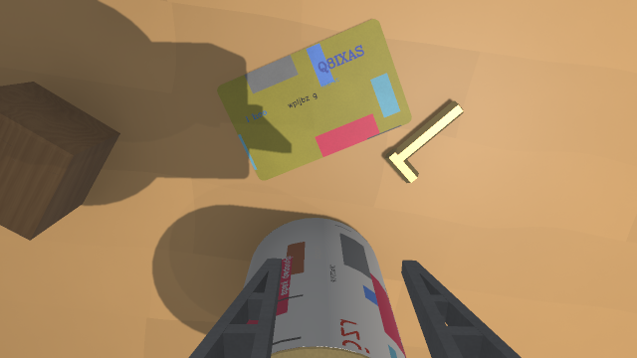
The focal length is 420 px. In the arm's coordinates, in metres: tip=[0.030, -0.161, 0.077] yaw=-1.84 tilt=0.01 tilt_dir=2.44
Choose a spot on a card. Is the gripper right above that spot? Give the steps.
Card: at (317, 100)
Spot straight below the gripper: (329, 166)
Error right in the picture ≈ -0.007 m
Error up in the picture ≈ 0.034 m
Picture right, in the arm's axes = (cos(yaw), sin(yaw)) = (cos(-1.84), sin(-1.84)) = (-0.266, -0.964)
Picture up, in the arm's axes = (-sin(yaw), cos(yaw)) = (0.964, -0.266)
Move = error right × picture right + error up × picture up = -0.007 × (-0.266, -0.964) + 0.034 × (0.964, -0.266) = (0.035, -0.002) m
Target = tip + move = (0.030, -0.161) + (0.035, -0.002) = (0.065, -0.163) m
Length of the move = √(0.035² + (-0.002)²) = 0.035 m
Lined up (within 0.02 m)? 0.035 ≥ 0.02, so no
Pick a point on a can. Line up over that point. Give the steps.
Can: at (327, 293)
Spot straight below the gripper: (329, 166)
Error right in the picture ≈ -0.003 m
Error up in the picture ≈ -0.028 m
Picture right, in the arm's axes = (cos(yaw), sin(yaw)) = (cos(-1.84), sin(-1.84)) = (-0.266, -0.964)
Picture up, in the arm's axes = (-sin(yaw), cos(yaw)) = (0.964, -0.266)
Move = error right × picture right + error up × picture up = -0.003 × (-0.266, -0.964) + (-0.028) × (0.964, -0.266) = (-0.026, 0.010) m
Target = tip + move = (0.030, -0.161) + (-0.026, 0.010) = (0.004, -0.151) m
Length of the move = √((-0.026)² + 0.010²) = 0.028 m
Lined up already (within 0.02 m)? 0.028 ≥ 0.02, so no
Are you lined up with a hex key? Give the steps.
Hex key: at (420, 140)
Spot straight below the gripper: (329, 166)
Error right in the picture ≈ 0.045 m
Error up in the picture ≈ 0.017 m
Picture right, in the arm's axes = (cos(yaw), sin(yaw)) = (cos(-1.84), sin(-1.84)) = (-0.266, -0.964)
Picture up, in the arm's axes = (-sin(yaw), cos(yaw)) = (0.964, -0.266)
Move = error right × picture right + error up × picture up = 0.045 × (-0.266, -0.964) + 0.017 × (0.964, -0.266) = (0.004, -0.048) m
Target = tip + move = (0.030, -0.161) + (0.004, -0.048) = (0.034, -0.209) m
Length of the move = √(0.004² + (-0.048)²) = 0.048 m
Lined up (within 0.02 m)? 0.048 ≥ 0.02, so no
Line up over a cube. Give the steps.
Cube: at (46, 157)
Spot straight below the gripper: (329, 166)
Error right in the picture ≈ -0.117 m
Error up in the picture ≈ 0.015 m
Picture right, in the arm's axes = (cos(yaw), sin(yaw)) = (cos(-1.84), sin(-1.84)) = (-0.266, -0.964)
Picture up, in the arm's axes = (-sin(yaw), cos(yaw)) = (0.964, -0.266)
Move = error right × picture right + error up × picture up = -0.117 × (-0.266, -0.964) + 0.015 × (0.964, -0.266) = (0.046, 0.109) m
Target = tip + move = (0.030, -0.161) + (0.046, 0.109) = (0.076, -0.052) m
Length of the move = √(0.046² + 0.109²) = 0.118 m
Lined up already (within 0.02 m)? 0.118 ≥ 0.02, so no
